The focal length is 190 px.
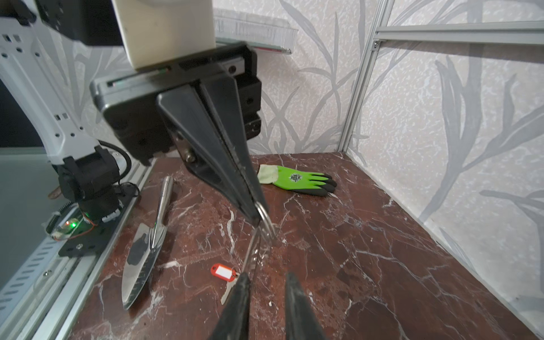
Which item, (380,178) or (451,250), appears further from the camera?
(380,178)

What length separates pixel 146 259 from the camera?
1.139 feet

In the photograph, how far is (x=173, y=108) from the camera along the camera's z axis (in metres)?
0.10

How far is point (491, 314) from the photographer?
1.078ft

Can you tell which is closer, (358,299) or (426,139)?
(358,299)

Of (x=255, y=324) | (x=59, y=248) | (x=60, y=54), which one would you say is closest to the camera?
(x=255, y=324)

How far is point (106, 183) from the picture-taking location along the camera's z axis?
379 mm

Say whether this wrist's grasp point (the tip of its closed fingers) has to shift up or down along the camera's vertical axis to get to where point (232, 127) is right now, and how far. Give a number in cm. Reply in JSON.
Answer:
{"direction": "up", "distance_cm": 7.3}

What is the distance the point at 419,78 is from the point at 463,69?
0.327ft

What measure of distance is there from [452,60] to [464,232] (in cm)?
37.0

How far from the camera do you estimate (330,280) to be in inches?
13.96

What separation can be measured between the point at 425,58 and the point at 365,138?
0.28 meters

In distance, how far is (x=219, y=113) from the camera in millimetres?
107

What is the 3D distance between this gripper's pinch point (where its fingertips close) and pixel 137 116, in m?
0.11

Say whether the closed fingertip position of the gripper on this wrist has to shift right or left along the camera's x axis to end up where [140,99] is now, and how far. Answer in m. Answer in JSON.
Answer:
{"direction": "left", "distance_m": 0.064}

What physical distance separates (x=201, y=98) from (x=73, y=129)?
367 millimetres

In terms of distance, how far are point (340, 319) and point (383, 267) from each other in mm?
146

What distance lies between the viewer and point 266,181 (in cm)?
58.0

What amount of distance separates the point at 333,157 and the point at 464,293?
0.48 metres

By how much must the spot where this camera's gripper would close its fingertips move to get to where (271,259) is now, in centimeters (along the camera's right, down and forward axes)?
(1.5, 11.4, 28.7)

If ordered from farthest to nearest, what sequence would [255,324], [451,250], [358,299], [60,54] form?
[60,54] → [451,250] → [358,299] → [255,324]

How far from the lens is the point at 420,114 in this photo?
1.695 ft

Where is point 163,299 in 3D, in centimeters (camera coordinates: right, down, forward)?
(-16.5, 19.6, 31.1)

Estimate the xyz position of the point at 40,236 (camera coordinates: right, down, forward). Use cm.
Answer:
(-45.3, 12.3, 38.4)

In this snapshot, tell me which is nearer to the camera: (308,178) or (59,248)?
(59,248)

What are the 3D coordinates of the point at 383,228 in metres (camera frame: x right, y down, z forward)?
(0.291, 0.131, 0.469)

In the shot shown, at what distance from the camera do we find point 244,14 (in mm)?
557
